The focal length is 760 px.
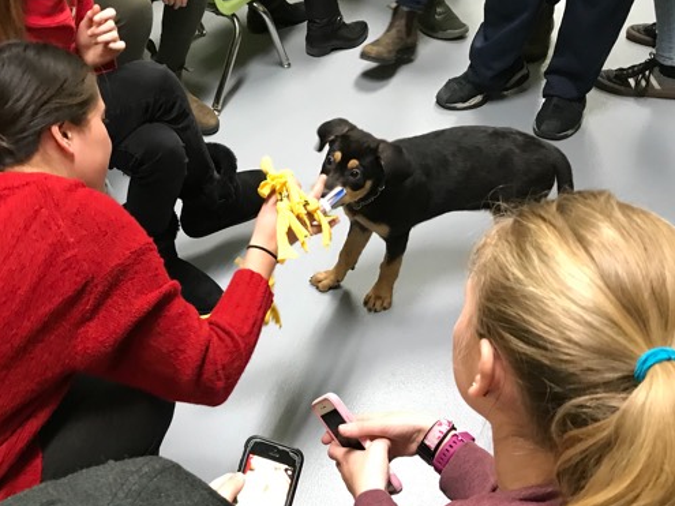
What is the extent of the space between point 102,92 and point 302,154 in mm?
876

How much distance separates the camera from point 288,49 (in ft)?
10.1

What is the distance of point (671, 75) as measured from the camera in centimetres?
269

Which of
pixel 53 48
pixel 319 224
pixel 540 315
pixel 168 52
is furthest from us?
pixel 168 52

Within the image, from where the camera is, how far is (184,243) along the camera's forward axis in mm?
2268

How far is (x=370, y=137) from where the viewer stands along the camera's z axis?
6.13 feet

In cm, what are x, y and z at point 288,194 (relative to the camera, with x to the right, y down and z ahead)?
(-10, -12, 150)

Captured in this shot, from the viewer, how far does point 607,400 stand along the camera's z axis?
769 mm

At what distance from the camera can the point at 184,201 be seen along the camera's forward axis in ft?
6.93

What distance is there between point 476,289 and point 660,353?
0.22 m

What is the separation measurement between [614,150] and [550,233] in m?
1.82

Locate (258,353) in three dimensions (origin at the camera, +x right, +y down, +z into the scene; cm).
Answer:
(-21, 26, 195)

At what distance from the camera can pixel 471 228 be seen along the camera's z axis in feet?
7.70

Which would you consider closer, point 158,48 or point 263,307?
point 263,307

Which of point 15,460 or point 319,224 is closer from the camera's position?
point 15,460

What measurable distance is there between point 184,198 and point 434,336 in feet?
2.55

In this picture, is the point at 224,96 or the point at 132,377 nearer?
the point at 132,377

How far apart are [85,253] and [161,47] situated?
1.75m

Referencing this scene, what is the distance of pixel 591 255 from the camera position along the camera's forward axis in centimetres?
83

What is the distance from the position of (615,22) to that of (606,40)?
59 millimetres

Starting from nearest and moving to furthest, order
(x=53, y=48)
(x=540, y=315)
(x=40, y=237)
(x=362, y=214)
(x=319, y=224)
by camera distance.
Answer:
(x=540, y=315) → (x=40, y=237) → (x=53, y=48) → (x=319, y=224) → (x=362, y=214)

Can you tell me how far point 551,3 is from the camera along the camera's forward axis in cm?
285

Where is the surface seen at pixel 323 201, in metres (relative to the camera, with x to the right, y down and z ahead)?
(-0.03, -0.12, 1.74)
